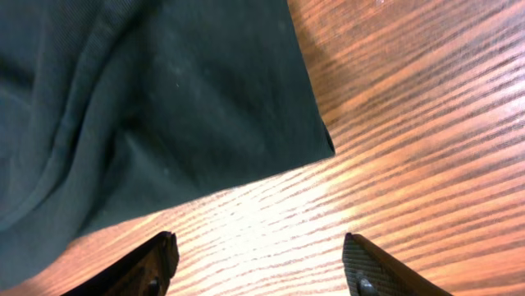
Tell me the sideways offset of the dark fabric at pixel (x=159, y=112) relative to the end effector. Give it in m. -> left by 0.053 m
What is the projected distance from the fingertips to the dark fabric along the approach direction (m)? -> 0.063 m
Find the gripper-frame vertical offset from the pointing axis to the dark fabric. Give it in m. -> up by 0.030 m
